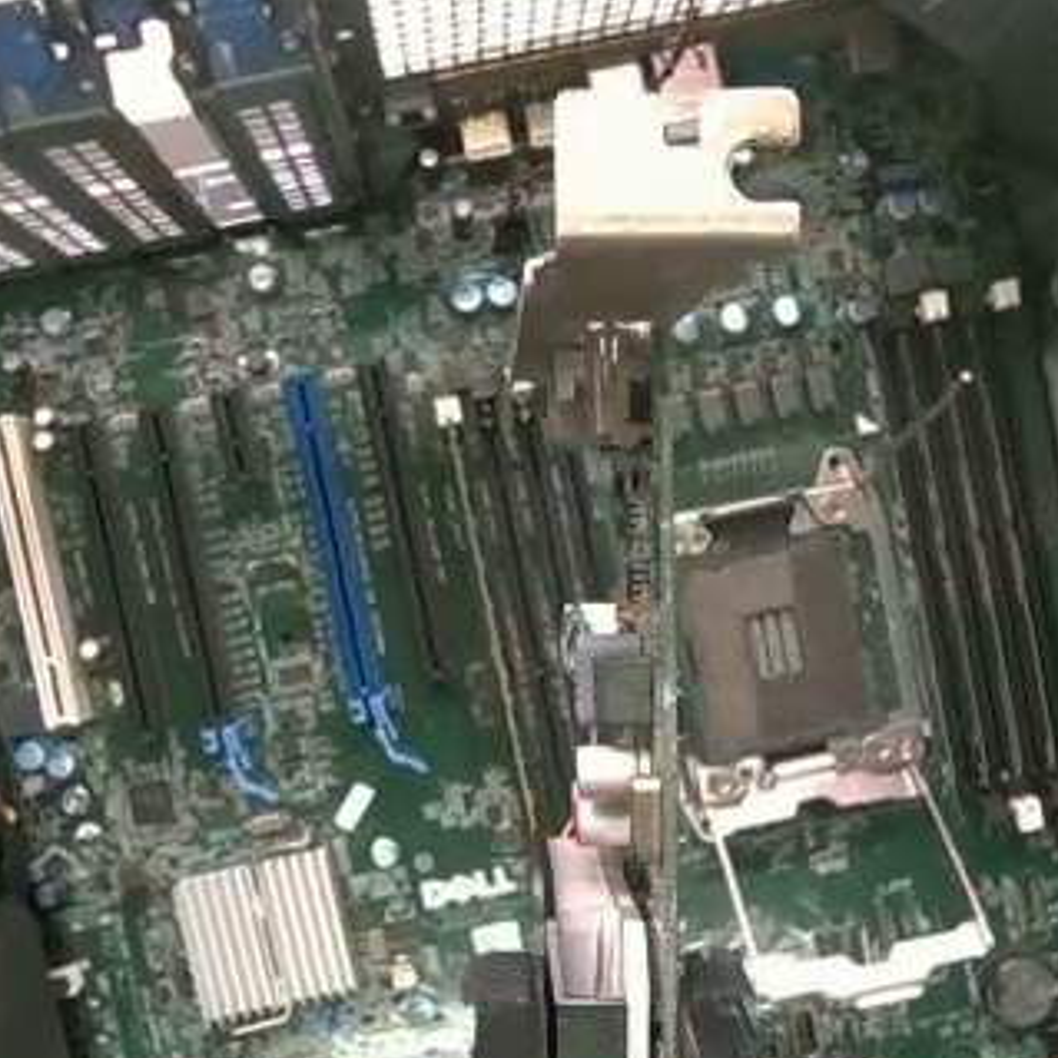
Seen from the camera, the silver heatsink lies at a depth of 362 mm.
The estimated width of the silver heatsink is 44 mm.
